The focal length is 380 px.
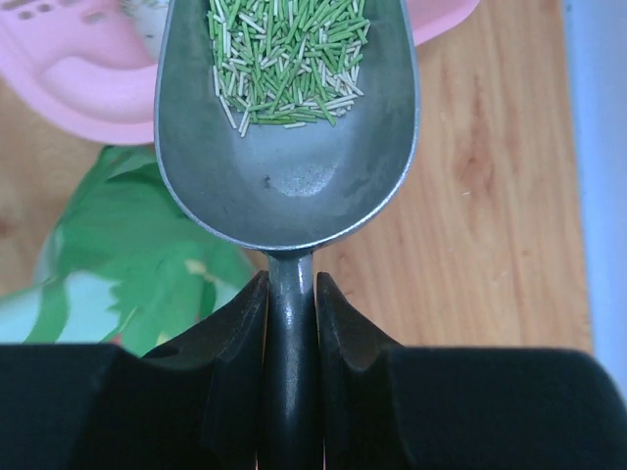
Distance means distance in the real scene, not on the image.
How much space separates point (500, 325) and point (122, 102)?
46.9 cm

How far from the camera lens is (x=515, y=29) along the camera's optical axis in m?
0.405

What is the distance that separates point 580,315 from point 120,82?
1.979 feet

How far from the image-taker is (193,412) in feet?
0.172

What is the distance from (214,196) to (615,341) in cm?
62.8

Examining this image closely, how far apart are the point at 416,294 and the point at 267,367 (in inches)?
13.51

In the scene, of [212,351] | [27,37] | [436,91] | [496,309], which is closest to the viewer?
[212,351]

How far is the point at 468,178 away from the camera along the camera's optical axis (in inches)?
16.46

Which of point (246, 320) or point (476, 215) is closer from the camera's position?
point (246, 320)

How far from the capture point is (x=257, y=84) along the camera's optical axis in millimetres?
143

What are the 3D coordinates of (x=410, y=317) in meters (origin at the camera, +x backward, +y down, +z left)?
(-0.425, 0.095, -0.112)

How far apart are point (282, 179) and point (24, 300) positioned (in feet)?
0.509

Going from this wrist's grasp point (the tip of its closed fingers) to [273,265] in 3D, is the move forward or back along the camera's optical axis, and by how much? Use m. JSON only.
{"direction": "back", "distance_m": 0.030}

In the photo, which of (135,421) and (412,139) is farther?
(412,139)

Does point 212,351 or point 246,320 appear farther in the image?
point 246,320

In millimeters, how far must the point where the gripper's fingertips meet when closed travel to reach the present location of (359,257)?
247

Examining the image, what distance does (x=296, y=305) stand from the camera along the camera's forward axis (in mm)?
114

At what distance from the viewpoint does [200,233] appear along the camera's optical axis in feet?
0.802

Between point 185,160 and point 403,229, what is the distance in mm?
310

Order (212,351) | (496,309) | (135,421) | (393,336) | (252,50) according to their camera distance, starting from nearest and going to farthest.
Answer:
(135,421) < (212,351) < (252,50) < (393,336) < (496,309)

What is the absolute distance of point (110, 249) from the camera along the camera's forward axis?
22.0 cm

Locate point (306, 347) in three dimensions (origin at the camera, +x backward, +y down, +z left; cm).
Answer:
(-10.9, 3.3, 0.1)

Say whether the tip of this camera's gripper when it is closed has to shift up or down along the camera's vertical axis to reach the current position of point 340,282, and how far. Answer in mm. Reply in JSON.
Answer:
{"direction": "down", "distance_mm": 31}

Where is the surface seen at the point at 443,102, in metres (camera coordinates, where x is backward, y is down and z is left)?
(-0.391, -0.134, -0.137)

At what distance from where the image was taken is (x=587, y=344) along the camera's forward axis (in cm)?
53.5

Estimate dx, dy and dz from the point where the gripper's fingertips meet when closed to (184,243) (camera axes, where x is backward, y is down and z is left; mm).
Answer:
(-85, -13, 71)

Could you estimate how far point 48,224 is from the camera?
294 millimetres
